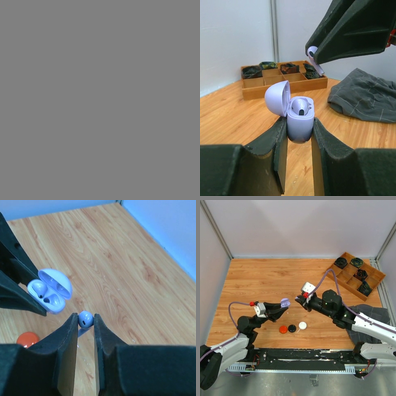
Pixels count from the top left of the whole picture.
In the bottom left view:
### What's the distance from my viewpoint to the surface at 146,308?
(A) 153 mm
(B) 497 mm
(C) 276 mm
(B) 497 mm

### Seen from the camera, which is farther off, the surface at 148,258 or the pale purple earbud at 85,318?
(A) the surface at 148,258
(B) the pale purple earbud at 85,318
(A) the surface at 148,258

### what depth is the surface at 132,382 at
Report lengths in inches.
1.2 in

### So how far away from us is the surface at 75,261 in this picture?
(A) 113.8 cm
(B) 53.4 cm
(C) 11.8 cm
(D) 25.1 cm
(B) 53.4 cm

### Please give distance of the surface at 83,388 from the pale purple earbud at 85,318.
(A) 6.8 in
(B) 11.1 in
(B) 11.1 in

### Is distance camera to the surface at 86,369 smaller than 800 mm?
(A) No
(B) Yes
(B) Yes

